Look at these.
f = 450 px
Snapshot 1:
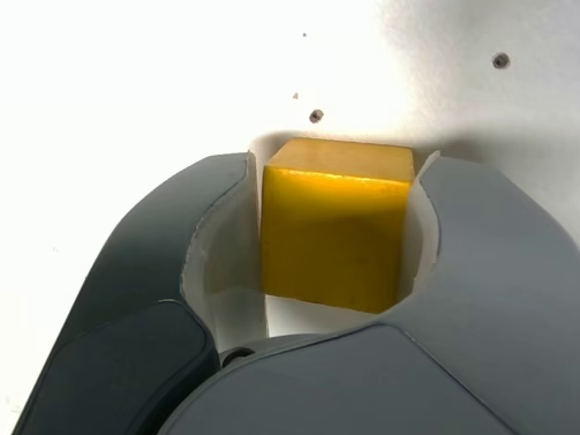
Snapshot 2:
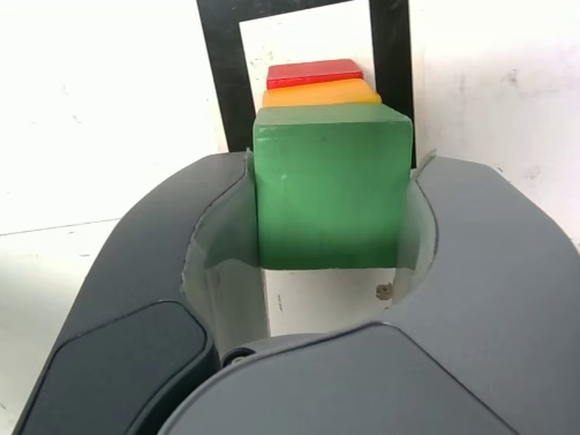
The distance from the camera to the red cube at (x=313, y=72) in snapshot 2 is 19.2 centimetres.
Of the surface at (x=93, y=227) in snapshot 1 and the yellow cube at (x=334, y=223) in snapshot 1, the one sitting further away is the surface at (x=93, y=227) in snapshot 1.
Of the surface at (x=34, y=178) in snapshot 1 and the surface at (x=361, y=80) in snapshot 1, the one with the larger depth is the surface at (x=34, y=178) in snapshot 1.
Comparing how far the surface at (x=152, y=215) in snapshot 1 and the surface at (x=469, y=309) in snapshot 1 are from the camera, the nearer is the surface at (x=469, y=309) in snapshot 1.
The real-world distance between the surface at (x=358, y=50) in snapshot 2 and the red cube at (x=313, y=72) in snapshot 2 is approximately 3.9 centimetres.
